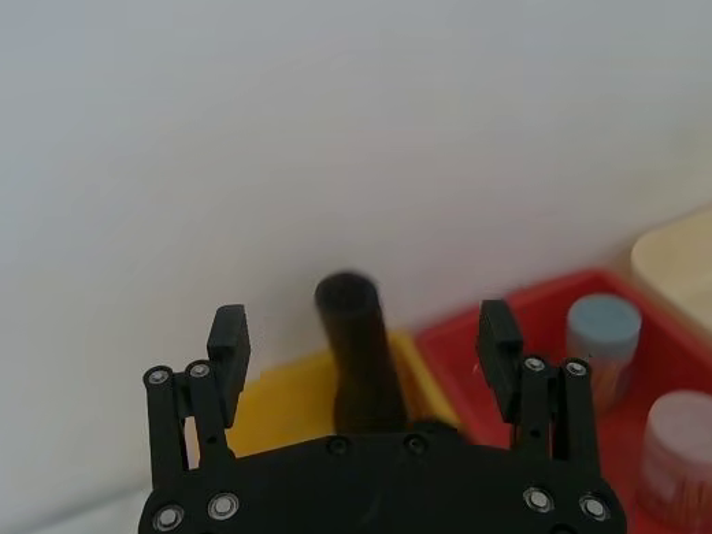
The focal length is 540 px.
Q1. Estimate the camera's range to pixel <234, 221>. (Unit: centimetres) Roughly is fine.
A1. The depth is 35 centimetres.

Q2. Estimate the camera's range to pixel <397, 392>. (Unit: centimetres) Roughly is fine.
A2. The depth is 41 centimetres.

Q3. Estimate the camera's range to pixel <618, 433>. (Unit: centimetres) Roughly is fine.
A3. The depth is 41 centimetres.

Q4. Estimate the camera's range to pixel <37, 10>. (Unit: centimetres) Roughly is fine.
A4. The depth is 26 centimetres.

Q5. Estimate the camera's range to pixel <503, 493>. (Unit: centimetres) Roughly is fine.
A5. The depth is 11 centimetres.

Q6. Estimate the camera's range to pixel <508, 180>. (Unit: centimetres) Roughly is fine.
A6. The depth is 42 centimetres.

